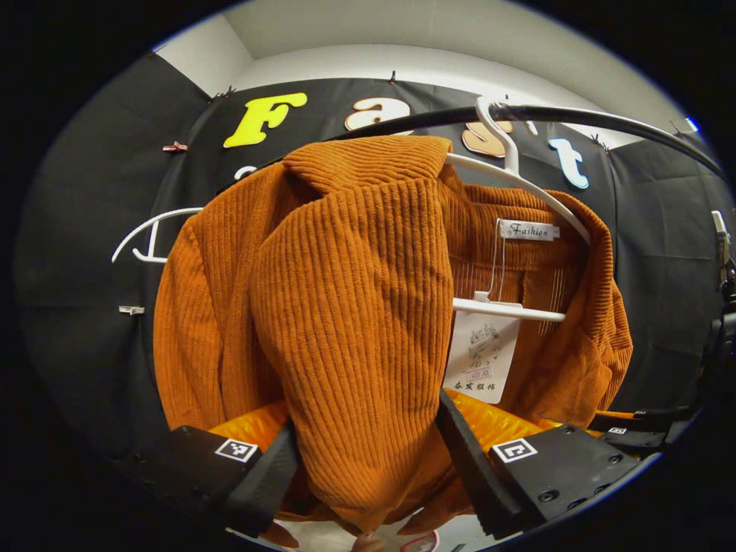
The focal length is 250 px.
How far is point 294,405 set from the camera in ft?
0.269

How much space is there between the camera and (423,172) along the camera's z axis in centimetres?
9.0

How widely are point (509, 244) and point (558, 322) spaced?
8.7cm

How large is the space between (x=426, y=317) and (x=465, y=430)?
0.058m

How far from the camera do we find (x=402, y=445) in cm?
8.8

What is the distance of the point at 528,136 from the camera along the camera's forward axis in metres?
0.632

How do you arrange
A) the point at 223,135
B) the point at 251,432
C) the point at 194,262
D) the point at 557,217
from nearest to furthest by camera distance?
the point at 251,432 → the point at 194,262 → the point at 557,217 → the point at 223,135

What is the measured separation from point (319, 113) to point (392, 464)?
99.1 centimetres

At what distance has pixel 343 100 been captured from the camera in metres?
0.686

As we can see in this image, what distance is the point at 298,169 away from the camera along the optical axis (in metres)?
0.097

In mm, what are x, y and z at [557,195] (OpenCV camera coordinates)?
(151, -74, 143)

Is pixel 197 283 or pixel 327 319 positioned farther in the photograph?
pixel 197 283

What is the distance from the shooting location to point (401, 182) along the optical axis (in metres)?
0.088

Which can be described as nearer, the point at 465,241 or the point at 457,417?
the point at 457,417

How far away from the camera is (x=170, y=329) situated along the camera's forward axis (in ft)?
0.322

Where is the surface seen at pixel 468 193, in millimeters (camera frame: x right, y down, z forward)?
(73, -70, 162)

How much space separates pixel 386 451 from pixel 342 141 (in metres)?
0.175

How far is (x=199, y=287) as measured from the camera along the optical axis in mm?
104

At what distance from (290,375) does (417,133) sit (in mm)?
833

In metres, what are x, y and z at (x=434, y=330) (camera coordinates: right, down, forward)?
(0.025, 0.024, 0.088)

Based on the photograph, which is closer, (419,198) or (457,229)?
(419,198)

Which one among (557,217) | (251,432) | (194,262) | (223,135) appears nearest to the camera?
(251,432)
